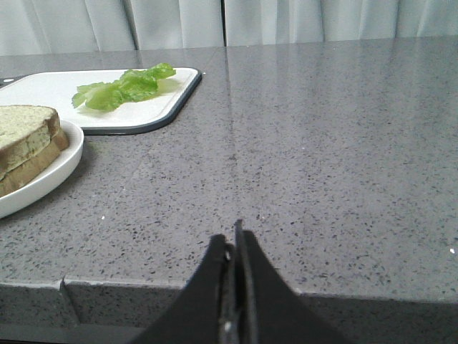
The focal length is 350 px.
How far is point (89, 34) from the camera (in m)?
0.760
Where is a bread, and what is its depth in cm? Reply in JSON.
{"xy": [33, 139], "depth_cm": 30.4}
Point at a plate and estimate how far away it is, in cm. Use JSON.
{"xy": [62, 166], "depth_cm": 28.8}
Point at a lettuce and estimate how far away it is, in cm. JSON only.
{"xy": [137, 85], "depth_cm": 46.1}
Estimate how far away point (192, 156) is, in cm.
32.6
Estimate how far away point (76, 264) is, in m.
0.217
